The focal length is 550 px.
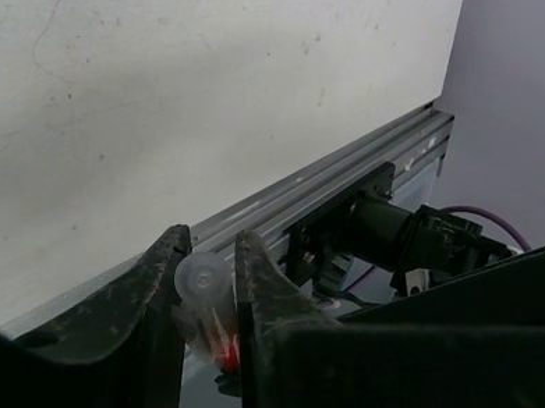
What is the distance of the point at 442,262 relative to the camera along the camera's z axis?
486 mm

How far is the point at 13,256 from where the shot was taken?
0.796ft

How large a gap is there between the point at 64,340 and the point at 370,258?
0.48 meters

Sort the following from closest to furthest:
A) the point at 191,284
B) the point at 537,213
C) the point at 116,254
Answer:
the point at 191,284 → the point at 116,254 → the point at 537,213

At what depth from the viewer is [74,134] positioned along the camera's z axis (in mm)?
247

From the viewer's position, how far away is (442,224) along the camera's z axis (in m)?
0.49

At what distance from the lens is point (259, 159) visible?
1.284 feet

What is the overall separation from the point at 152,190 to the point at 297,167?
16.4cm

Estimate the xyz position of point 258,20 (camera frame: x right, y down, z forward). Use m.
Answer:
(-0.009, -0.114, 0.335)

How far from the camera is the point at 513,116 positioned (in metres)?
0.71

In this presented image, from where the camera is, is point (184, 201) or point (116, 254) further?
point (184, 201)

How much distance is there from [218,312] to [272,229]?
327mm

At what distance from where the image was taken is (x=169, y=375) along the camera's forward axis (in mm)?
101

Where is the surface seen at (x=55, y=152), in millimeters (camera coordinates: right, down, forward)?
(-99, -23, 242)

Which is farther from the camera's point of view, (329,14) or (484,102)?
(484,102)

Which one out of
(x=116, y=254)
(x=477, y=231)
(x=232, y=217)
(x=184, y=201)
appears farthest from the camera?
(x=477, y=231)

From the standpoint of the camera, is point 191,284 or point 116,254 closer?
point 191,284

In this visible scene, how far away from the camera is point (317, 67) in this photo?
0.41 m

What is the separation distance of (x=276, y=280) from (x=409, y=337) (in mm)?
70

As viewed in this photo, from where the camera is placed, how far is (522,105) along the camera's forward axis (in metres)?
0.70

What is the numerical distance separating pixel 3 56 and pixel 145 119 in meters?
0.09

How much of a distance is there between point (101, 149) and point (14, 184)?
0.156ft

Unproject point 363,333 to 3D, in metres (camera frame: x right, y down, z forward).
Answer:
(0.006, 0.008, 0.036)
